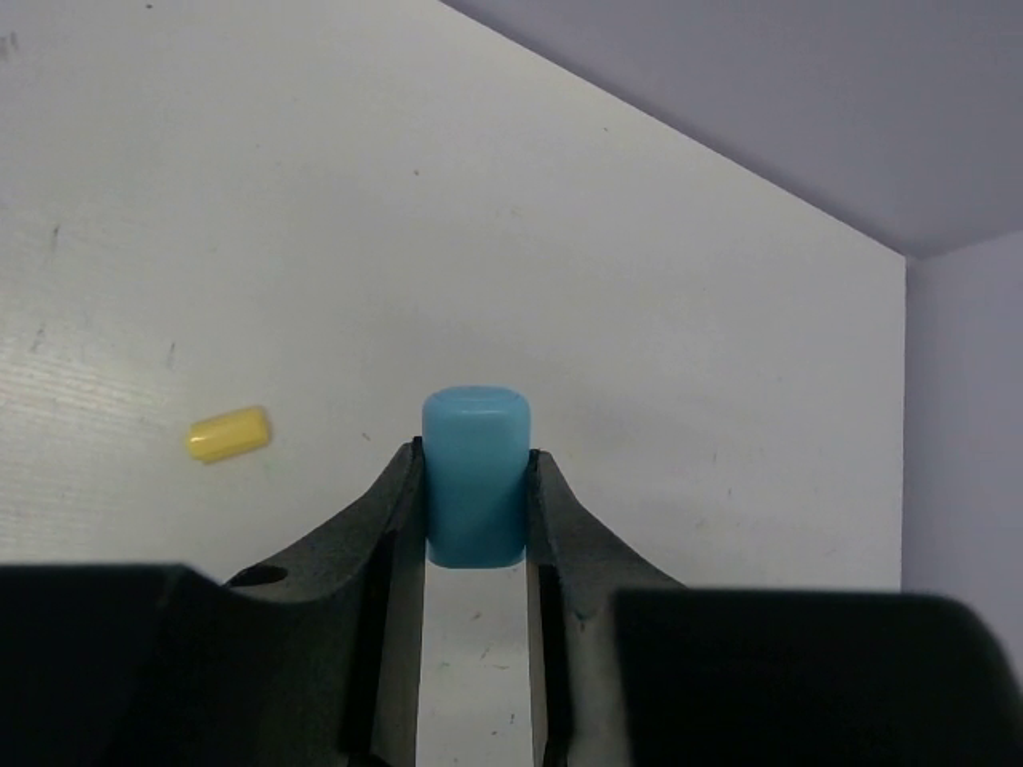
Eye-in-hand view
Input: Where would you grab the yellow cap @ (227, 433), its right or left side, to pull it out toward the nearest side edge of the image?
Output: left
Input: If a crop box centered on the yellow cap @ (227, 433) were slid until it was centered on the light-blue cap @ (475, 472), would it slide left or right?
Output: right
